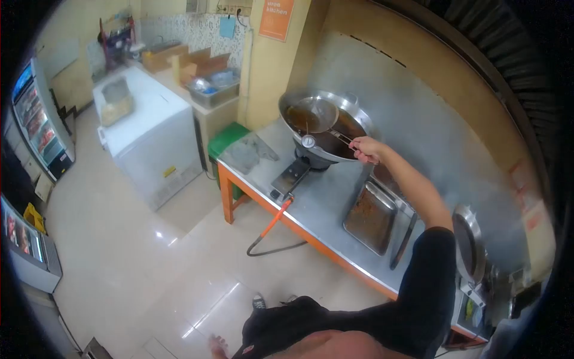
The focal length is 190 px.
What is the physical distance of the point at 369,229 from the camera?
839mm

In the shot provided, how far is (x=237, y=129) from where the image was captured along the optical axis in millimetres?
1445

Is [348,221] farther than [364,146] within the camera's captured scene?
Yes

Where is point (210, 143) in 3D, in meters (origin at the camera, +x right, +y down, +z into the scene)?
(-0.533, -0.257, 1.276)

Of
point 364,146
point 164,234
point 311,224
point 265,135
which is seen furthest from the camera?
point 164,234

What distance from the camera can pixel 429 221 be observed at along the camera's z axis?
0.294 m

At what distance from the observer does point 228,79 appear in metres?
1.314

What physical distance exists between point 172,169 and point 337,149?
1.225 meters

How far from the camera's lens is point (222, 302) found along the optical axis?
1148 mm

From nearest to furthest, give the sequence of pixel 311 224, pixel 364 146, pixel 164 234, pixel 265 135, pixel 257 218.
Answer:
pixel 364 146, pixel 311 224, pixel 265 135, pixel 164 234, pixel 257 218

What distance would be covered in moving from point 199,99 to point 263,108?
0.488 metres

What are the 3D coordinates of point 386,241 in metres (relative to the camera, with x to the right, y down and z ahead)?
(0.531, 0.324, 0.807)

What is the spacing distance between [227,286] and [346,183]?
116.6 cm

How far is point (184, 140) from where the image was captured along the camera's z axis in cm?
132.0

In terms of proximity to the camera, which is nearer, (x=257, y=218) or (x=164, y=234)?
(x=164, y=234)

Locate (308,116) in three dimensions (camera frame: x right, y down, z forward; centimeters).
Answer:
(12.6, -30.8, 88.4)

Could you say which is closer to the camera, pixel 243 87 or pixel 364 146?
pixel 364 146

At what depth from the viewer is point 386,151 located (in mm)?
428

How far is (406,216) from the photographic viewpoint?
95.2 cm

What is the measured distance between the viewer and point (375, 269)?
745 millimetres

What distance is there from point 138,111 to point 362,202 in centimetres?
151.5

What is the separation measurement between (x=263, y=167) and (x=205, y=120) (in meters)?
0.678

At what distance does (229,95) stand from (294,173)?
0.891 meters
